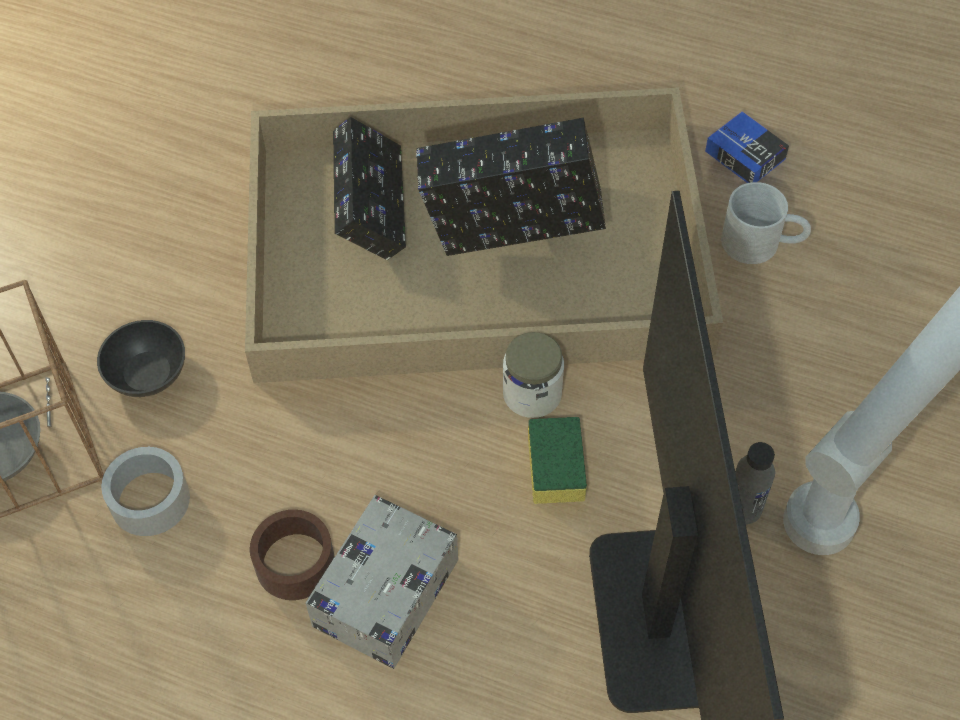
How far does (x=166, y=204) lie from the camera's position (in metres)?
2.015

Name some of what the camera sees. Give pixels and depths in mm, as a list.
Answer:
- jar [533, 375]: 1747 mm
- monitor [685, 537]: 1429 mm

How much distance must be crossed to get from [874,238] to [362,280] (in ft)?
2.304

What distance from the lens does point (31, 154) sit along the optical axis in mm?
2067

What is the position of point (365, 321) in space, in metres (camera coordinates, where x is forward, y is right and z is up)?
(1.903, -0.151, 0.051)

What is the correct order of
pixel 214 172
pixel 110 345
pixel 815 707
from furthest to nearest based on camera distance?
1. pixel 214 172
2. pixel 110 345
3. pixel 815 707

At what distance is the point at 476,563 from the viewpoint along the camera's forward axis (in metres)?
1.718

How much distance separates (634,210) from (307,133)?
1.555 ft

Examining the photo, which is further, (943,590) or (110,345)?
(110,345)

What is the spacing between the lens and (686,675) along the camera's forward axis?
64.19 inches

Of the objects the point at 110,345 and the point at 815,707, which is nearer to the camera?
the point at 815,707

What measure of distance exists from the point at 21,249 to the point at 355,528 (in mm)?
673

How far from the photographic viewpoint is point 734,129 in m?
2.040

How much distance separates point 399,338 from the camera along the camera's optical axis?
180.2 cm

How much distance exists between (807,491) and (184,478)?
751 millimetres

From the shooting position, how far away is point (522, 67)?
7.054 ft

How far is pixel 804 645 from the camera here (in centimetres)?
165.9

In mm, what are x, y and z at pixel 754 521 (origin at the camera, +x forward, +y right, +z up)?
(1741, 332, -195)
